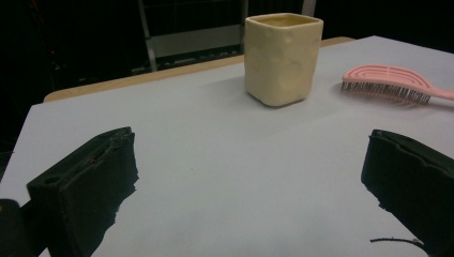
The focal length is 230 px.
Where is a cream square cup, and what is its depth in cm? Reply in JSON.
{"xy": [283, 34], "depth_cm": 27.3}
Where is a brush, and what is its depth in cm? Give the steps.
Position in the image: (384, 81)
Opposite edges: (395, 101), (401, 67)
Size in pixels = sqrt((401 - 395)**2 + (101 - 67)**2) = 35 px
Real size ~ 5.3 cm
Depth = focal length * real size / size in pixels = 230 * 5.3 / 35 = 34.8 cm
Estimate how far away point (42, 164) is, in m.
0.252
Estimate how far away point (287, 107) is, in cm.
33.8
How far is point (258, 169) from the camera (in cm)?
23.8
